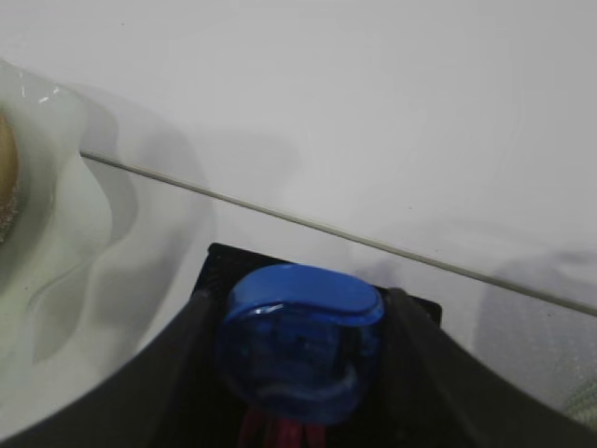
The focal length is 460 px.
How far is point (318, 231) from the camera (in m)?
0.27
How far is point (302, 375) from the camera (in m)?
0.10
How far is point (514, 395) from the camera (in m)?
0.07
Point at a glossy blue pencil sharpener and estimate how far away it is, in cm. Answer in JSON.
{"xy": [301, 342], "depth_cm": 10.2}
